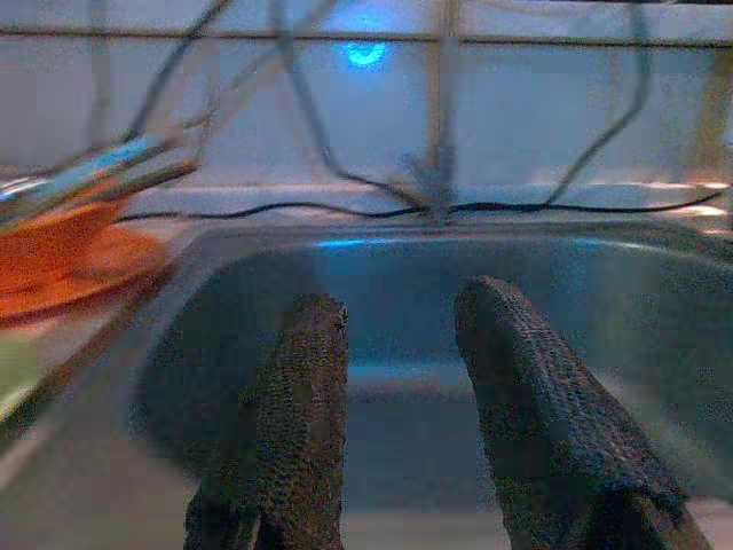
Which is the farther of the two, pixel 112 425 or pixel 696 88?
pixel 696 88

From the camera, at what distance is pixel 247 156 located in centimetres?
52.7

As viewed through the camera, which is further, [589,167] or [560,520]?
[589,167]

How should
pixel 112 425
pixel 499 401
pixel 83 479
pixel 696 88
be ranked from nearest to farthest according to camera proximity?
pixel 499 401, pixel 83 479, pixel 112 425, pixel 696 88

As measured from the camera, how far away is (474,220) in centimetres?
53.9

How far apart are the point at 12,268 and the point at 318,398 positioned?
0.317 meters

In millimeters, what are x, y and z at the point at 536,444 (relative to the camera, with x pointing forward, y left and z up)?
(64, -23, -23)

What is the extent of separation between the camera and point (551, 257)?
1.630 feet

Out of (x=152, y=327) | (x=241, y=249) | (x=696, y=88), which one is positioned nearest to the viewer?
(x=152, y=327)

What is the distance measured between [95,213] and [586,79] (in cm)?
52.2

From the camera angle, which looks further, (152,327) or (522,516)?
(152,327)

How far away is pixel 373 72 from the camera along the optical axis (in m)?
0.503

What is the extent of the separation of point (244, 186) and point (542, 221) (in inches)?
13.91

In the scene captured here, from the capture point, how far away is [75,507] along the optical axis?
150mm

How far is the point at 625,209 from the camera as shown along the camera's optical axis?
22.82 inches

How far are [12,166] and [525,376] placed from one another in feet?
2.013

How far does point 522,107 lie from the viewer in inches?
20.89

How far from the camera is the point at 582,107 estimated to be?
537 mm

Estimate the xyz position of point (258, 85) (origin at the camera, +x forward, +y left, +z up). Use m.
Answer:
(0.491, 0.119, 0.206)

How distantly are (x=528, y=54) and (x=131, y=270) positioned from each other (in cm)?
46.5

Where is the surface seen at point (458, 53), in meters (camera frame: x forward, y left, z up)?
(0.501, -0.099, 0.246)

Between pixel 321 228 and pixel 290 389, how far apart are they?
0.438 metres

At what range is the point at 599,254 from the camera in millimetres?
488
